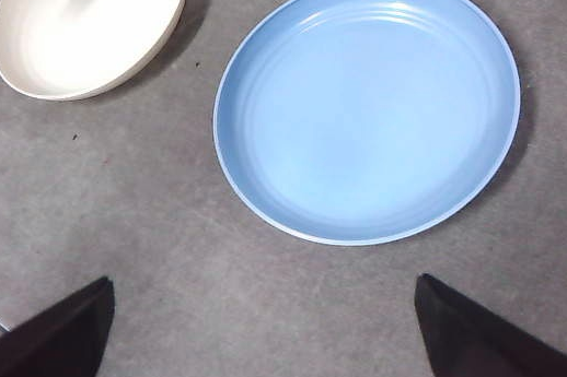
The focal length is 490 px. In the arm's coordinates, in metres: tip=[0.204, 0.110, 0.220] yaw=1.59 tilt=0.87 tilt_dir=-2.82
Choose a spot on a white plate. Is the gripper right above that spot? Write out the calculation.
White plate: at (74, 35)
Where the gripper would land: (376, 360)
Error right in the image ≈ -0.244 m
Error up in the image ≈ 0.285 m
Image right, in the arm's axes = (cos(yaw), sin(yaw)) = (cos(1.59), sin(1.59)) = (-0.019, 1.000)
Image up, in the arm's axes = (-sin(yaw), cos(yaw)) = (-1.000, -0.019)
Move = error right · image right + error up · image up = -0.244 · (-0.019, 1.000) + 0.285 · (-1.000, -0.019) = (-0.280, -0.249) m
Target = tip + move = (0.204, 0.110) + (-0.280, -0.249) = (-0.076, -0.139) m
Distance to move = √((-0.280)² + (-0.249)²) = 0.375 m
Lined up (within 0.02 m)? 0.375 ≥ 0.02, so no
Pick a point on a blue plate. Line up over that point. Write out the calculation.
Blue plate: at (367, 106)
Where the gripper would land: (376, 360)
Error right in the image ≈ 0.011 m
Error up in the image ≈ 0.166 m
Image right, in the arm's axes = (cos(yaw), sin(yaw)) = (cos(1.59), sin(1.59)) = (-0.019, 1.000)
Image up, in the arm's axes = (-sin(yaw), cos(yaw)) = (-1.000, -0.019)
Move = error right · image right + error up · image up = 0.011 · (-0.019, 1.000) + 0.166 · (-1.000, -0.019) = (-0.166, 0.008) m
Target = tip + move = (0.204, 0.110) + (-0.166, 0.008) = (0.038, 0.118) m
Distance to move = √((-0.166)² + 0.008²) = 0.166 m
Lined up already (within 0.02 m)? 0.166 ≥ 0.02, so no
